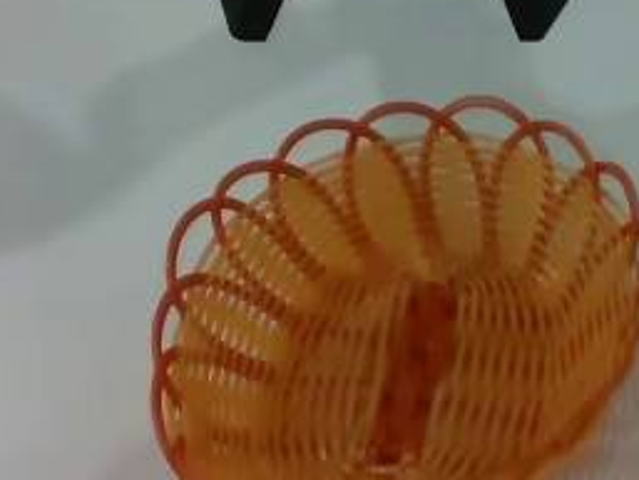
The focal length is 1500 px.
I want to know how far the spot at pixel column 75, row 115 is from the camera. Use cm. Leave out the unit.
61.3
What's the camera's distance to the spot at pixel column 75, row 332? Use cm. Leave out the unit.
50.4
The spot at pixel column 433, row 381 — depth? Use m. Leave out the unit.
0.446
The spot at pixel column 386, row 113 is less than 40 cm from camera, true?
No
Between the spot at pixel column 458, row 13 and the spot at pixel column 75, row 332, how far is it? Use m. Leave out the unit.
0.244
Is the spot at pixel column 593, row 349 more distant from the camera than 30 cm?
Yes
